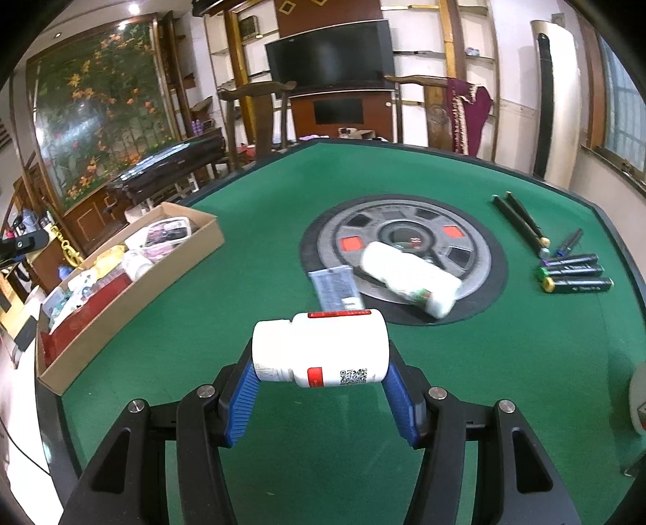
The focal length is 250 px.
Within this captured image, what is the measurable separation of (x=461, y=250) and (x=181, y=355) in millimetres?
287

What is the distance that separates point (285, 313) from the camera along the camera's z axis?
20.3cm

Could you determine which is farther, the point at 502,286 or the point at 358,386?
the point at 502,286

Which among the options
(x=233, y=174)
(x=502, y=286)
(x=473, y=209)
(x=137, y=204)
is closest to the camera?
(x=502, y=286)

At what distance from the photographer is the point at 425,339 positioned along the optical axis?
0.17m

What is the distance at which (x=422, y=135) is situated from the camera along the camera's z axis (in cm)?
178.7

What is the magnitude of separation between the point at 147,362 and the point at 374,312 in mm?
201

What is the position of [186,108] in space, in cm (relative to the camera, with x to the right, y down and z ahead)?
(-177.6, -228.3, 236.7)

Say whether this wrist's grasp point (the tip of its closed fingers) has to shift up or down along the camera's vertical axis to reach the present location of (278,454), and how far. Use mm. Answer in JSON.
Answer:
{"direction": "down", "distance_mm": 68}

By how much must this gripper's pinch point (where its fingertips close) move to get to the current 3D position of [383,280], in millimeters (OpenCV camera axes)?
(51, -35, 67)

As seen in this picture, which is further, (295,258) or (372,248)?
(295,258)

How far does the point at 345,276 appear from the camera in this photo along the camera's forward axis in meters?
0.21

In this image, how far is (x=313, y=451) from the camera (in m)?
0.12

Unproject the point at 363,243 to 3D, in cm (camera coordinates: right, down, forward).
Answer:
(4.7, -3.8, 25.9)

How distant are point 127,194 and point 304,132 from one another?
187.6 centimetres

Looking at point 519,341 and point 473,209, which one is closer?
point 519,341

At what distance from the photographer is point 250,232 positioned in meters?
0.31

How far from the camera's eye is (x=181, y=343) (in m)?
0.19

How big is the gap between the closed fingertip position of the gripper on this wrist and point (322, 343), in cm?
3.6

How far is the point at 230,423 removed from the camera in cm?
6.7

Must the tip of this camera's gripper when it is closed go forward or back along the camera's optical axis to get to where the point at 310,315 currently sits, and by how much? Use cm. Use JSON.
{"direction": "back", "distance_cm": 2.3}

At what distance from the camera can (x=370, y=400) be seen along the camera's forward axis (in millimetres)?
140

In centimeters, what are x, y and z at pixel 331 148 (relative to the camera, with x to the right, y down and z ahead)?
(3.3, -34.9, 60.0)

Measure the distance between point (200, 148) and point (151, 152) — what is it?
162.1 cm

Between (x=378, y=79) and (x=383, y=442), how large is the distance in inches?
89.81

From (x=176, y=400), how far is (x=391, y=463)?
0.509ft

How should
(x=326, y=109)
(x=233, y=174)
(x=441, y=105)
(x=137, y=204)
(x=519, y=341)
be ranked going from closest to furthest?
(x=519, y=341) → (x=233, y=174) → (x=441, y=105) → (x=137, y=204) → (x=326, y=109)
